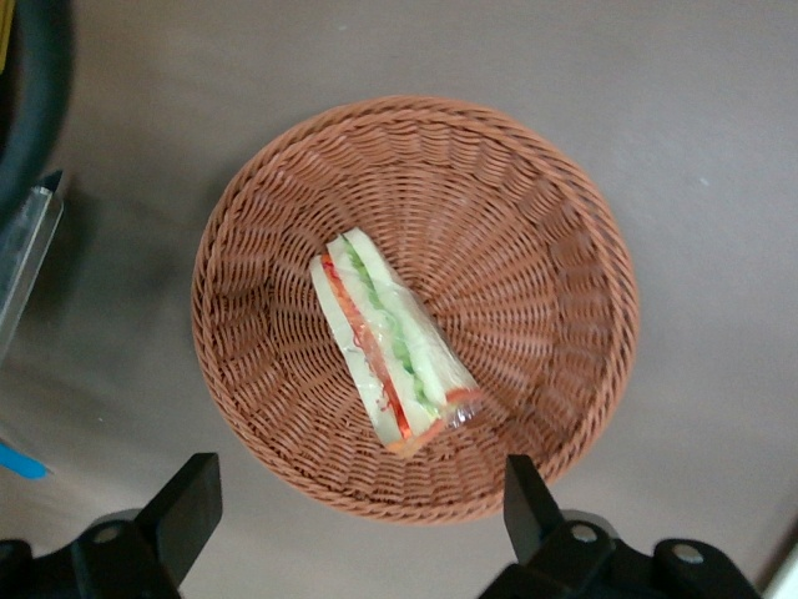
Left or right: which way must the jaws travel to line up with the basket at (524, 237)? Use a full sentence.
Compared with the jaws, the basket is off to the right.
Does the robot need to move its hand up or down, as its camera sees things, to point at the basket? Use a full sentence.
Per the wrist feed, pointing the jaws at the basket needs a move up.
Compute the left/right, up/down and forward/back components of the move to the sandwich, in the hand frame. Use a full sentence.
I can touch the sandwich with my fingertips by moving 0.6 centimetres right, 1.2 centimetres up and 11.5 centimetres forward.
